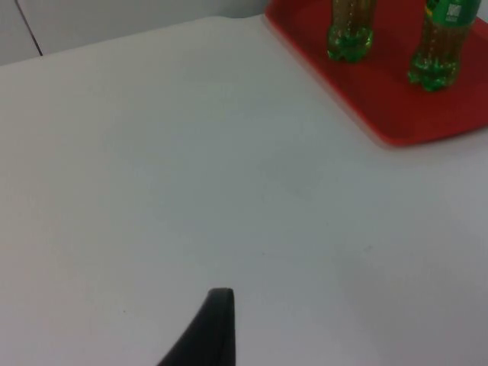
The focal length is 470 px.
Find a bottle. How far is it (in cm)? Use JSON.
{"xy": [447, 18], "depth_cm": 52.0}
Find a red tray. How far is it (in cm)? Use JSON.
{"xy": [407, 114], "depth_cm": 56.9}
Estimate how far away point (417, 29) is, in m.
0.683
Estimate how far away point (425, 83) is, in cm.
58.8
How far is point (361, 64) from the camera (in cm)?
63.7
